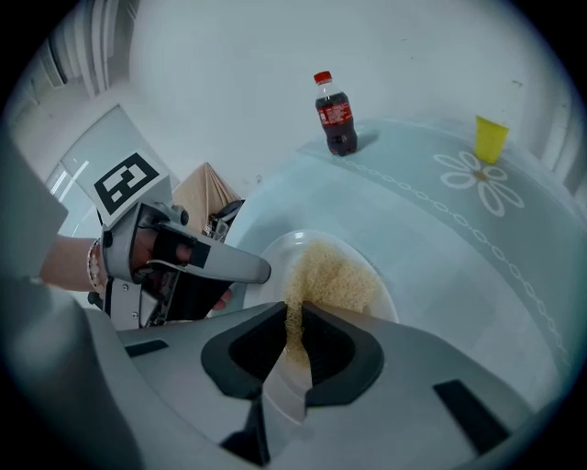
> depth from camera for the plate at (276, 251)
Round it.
By my estimate, the plate at (276, 251) is 16 centimetres from the camera.
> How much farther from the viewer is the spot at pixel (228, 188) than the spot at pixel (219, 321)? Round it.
The difference in camera distance, the spot at pixel (228, 188) minus the spot at pixel (219, 321), is 172 centimetres.
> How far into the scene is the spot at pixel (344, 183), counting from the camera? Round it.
Seen from the camera, the spot at pixel (344, 183) lies at a depth of 20 centimetres.
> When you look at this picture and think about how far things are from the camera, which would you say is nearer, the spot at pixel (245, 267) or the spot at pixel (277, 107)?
Between the spot at pixel (277, 107) and the spot at pixel (245, 267), the nearer to the camera turns out to be the spot at pixel (245, 267).
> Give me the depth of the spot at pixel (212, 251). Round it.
The image puts the spot at pixel (212, 251) at a depth of 10 centimetres.
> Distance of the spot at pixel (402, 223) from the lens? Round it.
From where the picture was taken, the spot at pixel (402, 223) is about 13 centimetres away.
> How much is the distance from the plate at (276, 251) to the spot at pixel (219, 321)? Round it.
The straight-line distance between the plate at (276, 251) and the spot at pixel (219, 321) is 10 centimetres.
